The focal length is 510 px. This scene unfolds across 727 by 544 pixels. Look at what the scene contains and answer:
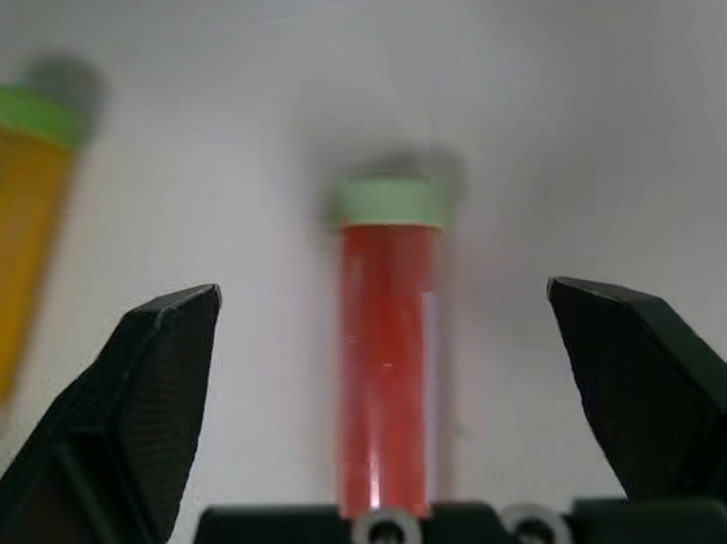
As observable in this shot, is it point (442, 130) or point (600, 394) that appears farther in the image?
point (442, 130)

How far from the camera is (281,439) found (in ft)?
0.496

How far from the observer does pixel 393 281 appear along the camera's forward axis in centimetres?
14.1

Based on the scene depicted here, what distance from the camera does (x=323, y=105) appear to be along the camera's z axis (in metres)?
0.155

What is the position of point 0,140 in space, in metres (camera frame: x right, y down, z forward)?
(-0.110, -0.040, 0.150)

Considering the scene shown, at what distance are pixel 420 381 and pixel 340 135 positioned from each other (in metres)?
0.075

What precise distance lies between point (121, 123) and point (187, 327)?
10.9cm

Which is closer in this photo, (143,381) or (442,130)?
(143,381)

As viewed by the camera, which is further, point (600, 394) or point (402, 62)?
point (402, 62)

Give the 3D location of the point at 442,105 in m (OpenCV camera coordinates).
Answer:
(0.023, -0.049, 0.151)

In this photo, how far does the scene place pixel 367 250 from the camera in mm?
142

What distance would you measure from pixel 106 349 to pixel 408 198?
0.301 feet

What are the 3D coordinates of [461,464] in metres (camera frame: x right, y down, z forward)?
(0.028, 0.054, 0.145)

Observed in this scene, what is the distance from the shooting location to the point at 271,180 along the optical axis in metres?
0.156

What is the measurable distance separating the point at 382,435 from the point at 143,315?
0.274 feet

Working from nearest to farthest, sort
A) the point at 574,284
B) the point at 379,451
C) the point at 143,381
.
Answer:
the point at 143,381, the point at 574,284, the point at 379,451

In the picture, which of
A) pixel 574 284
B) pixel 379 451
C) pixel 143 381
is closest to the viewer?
pixel 143 381

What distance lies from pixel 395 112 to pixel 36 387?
14.5 cm

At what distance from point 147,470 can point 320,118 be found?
0.378ft

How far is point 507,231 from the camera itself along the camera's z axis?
14.7 centimetres

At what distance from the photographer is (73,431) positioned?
0.192ft

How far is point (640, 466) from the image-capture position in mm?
75

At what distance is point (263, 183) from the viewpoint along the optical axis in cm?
15.6
